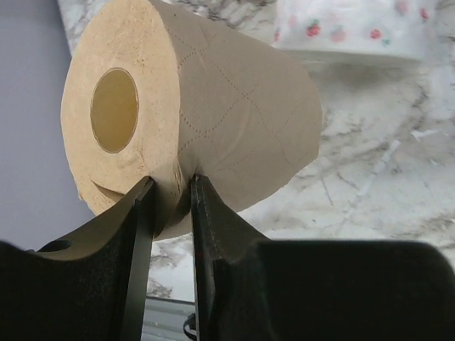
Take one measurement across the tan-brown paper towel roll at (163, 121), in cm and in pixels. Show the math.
Physical span ≈ 14.0 cm
Edges: (66, 79), (291, 177)
Apparent span = √((291 − 66)² + (177 − 79)²) = 245 px
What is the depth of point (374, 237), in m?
0.313
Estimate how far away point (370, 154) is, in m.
0.306
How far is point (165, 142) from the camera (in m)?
0.131
